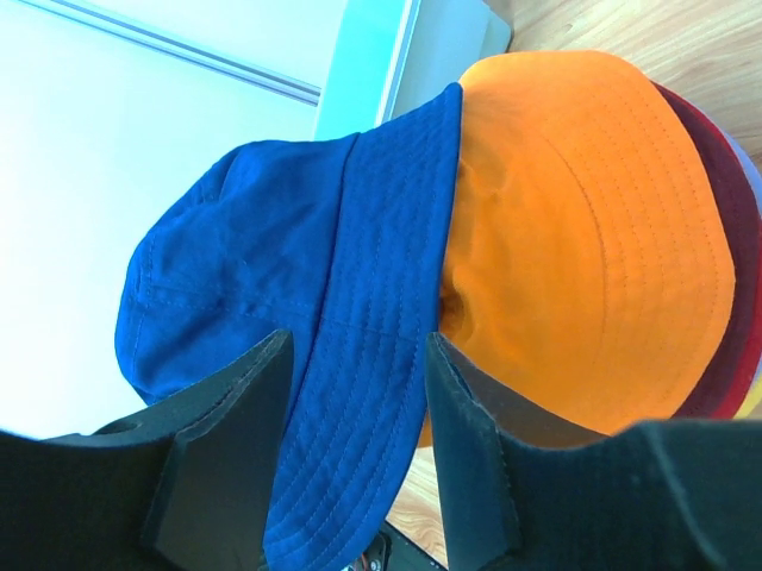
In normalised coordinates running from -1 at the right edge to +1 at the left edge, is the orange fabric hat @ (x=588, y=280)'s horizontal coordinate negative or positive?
negative
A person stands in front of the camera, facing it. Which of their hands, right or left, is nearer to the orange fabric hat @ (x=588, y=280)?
left
